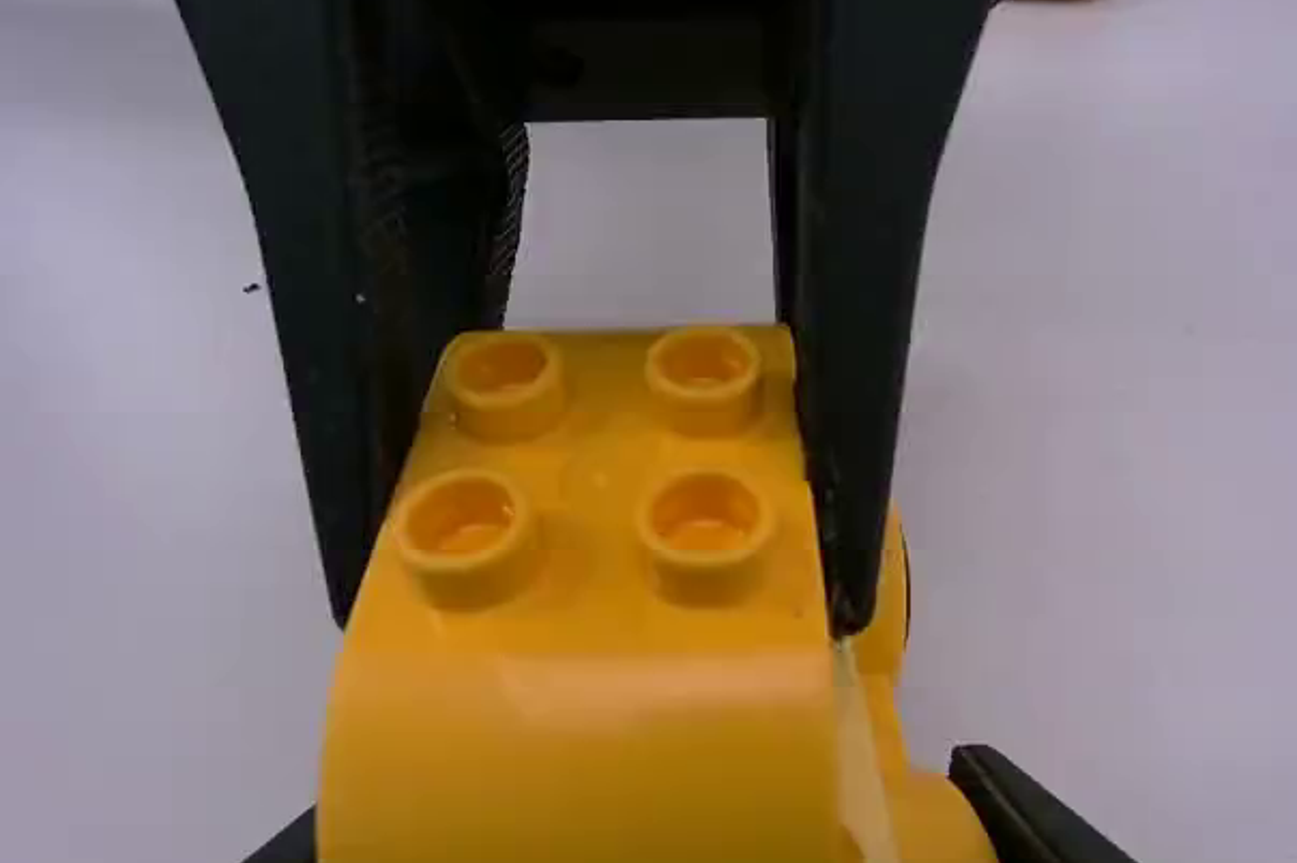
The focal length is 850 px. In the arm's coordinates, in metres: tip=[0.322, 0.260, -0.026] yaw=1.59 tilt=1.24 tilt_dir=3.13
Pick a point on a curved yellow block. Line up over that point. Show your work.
Curved yellow block: pixel (583, 823)
Where the gripper would land: (696, 799)
Offset right in the picture ≈ -0.010 m
Offset up in the picture ≈ -0.019 m
Picture right, in the arm's axes = (cos(yaw), sin(yaw)) = (cos(1.59), sin(1.59)) = (-0.019, 1.000)
Picture up, in the arm's axes = (-sin(yaw), cos(yaw)) = (-1.000, -0.019)
Move = offset right × picture right + offset up × picture up = -0.010 × (-0.019, 1.000) + (-0.019) × (-1.000, -0.019) = (0.019, -0.010) m
New position = tip + move = (0.322, 0.260) + (0.019, -0.010) = (0.341, 0.250) m
Length of the move = √(0.019² + (-0.010)²) = 0.021 m
Lined up to begin with (within 0.02 m)? 0.021 ≥ 0.02, so no
